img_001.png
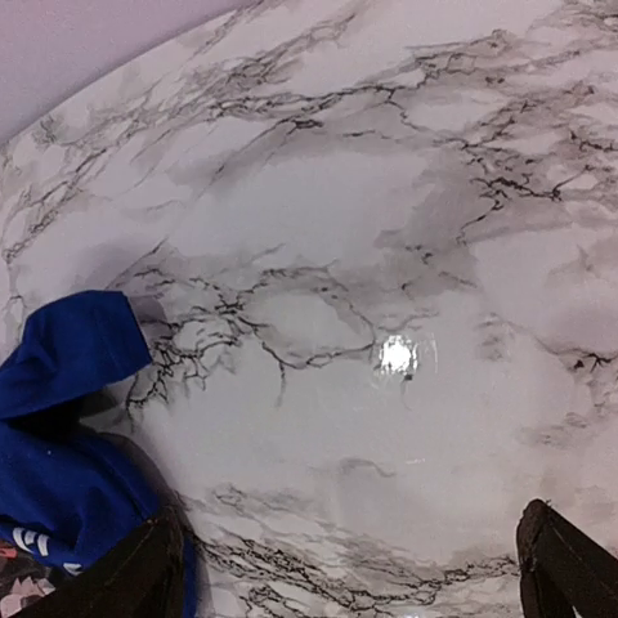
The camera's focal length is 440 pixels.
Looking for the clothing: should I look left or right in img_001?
Left

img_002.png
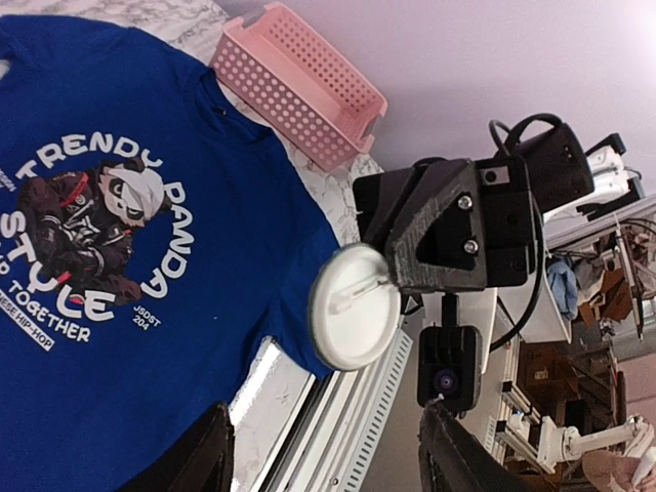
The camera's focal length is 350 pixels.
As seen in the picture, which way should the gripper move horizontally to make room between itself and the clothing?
Right

